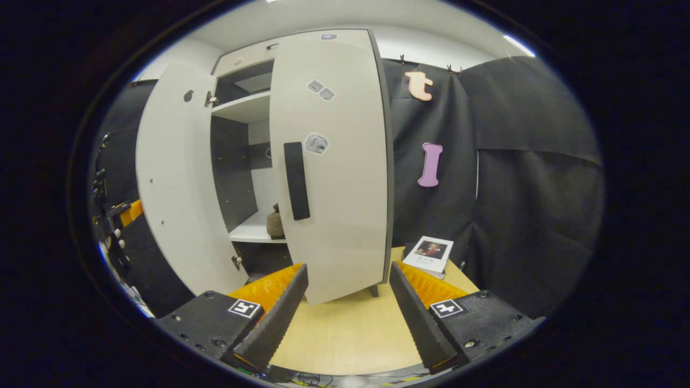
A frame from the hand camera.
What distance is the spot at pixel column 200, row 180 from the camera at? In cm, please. ~31.6 centimeters
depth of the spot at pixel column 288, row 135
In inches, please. ~10.9 inches
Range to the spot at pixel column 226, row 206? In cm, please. ~44.7 centimeters
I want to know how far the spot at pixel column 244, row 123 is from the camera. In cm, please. ~55.1 centimeters
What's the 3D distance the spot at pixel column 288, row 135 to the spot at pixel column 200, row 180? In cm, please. ~28.0 centimeters
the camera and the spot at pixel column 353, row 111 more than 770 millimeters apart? no
